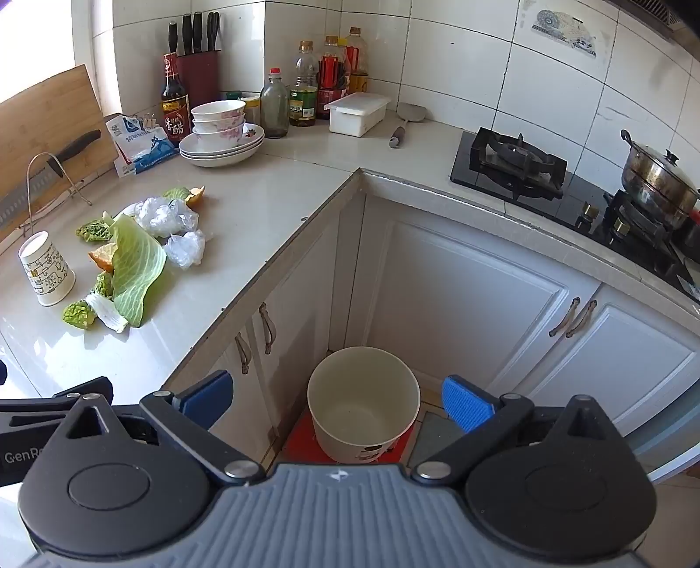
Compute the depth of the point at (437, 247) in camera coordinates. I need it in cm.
71.0 cm
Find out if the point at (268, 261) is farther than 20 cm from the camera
Yes
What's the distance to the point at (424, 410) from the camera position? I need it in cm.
114.3 cm
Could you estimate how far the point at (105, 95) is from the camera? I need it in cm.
52.4 cm
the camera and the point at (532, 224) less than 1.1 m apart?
Yes
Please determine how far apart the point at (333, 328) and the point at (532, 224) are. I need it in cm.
72.1 cm
